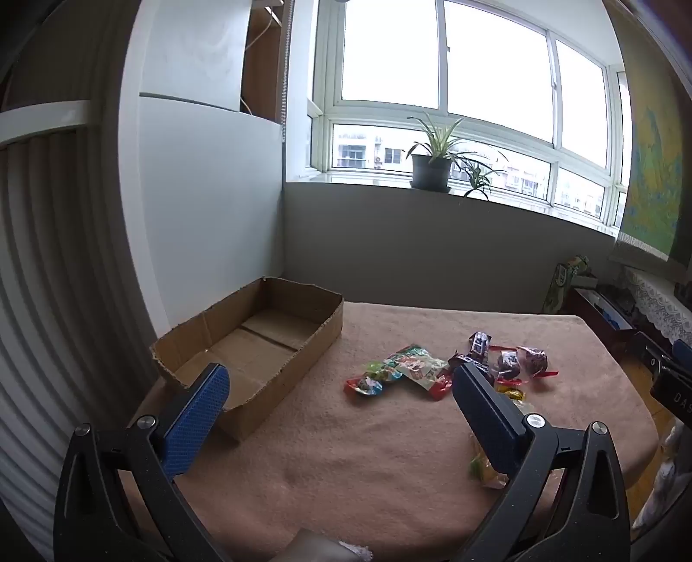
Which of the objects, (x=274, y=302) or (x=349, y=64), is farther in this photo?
(x=349, y=64)

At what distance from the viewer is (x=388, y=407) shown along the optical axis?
29.7 centimetres

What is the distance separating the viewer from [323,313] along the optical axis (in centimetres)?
43.6

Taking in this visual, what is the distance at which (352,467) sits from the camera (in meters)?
0.22

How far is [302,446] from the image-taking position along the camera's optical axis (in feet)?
0.79

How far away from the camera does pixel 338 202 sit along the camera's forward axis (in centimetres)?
84.5

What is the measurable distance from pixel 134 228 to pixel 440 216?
0.84 meters

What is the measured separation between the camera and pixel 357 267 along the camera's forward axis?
935 mm

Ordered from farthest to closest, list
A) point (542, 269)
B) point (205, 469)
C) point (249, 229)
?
1. point (542, 269)
2. point (249, 229)
3. point (205, 469)

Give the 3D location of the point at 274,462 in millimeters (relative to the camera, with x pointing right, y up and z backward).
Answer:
(-67, -177, -221)

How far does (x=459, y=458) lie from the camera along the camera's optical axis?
22.4 cm

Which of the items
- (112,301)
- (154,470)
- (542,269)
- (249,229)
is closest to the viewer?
(154,470)

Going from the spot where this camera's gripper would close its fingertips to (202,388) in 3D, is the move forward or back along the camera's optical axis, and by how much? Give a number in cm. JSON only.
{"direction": "back", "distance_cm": 4.7}

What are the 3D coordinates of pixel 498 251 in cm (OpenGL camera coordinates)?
(58.0, 13.1, -85.3)

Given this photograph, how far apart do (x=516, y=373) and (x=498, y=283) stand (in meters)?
0.70

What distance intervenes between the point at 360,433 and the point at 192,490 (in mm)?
193

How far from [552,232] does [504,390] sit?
85.3 cm

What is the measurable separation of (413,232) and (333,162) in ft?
2.99

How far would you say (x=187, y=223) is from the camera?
378 millimetres

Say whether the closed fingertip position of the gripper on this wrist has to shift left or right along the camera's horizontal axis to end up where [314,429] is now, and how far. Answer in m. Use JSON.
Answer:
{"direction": "left", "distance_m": 0.029}

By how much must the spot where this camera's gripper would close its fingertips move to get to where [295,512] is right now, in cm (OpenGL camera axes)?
(-4.1, -16.8, -4.3)

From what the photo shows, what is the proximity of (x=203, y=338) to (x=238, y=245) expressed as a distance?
0.933ft

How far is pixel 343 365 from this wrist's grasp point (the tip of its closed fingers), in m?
0.24

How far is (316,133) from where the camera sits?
1348 mm

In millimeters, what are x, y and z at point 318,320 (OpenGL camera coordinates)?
(-38, -56, -444)

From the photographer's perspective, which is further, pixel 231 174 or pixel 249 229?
pixel 249 229

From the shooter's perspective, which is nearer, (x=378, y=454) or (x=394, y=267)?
(x=378, y=454)
